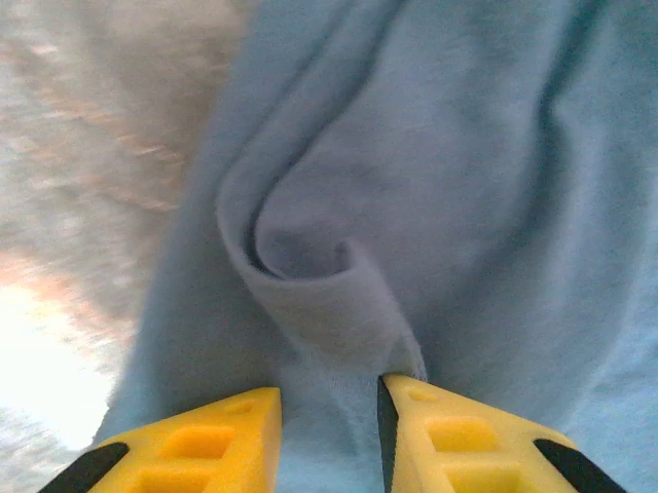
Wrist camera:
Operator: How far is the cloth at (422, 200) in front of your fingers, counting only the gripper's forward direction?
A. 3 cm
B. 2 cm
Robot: B
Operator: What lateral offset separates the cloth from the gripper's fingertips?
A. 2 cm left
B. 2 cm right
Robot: B
